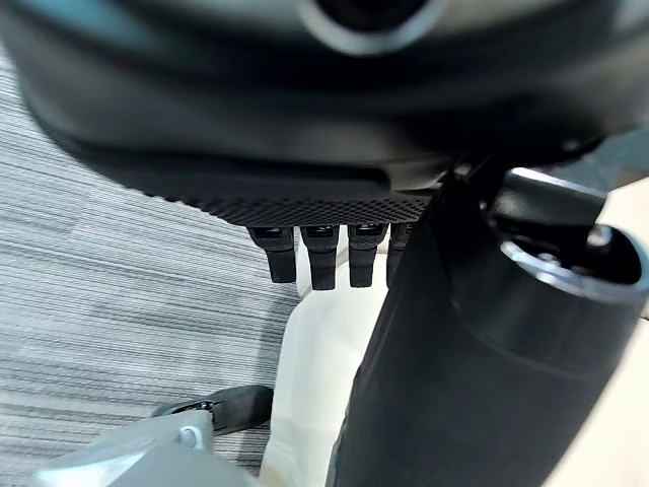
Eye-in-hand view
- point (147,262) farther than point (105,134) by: 502 millimeters
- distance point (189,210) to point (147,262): 120 millimeters
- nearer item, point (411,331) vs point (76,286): Point (411,331)
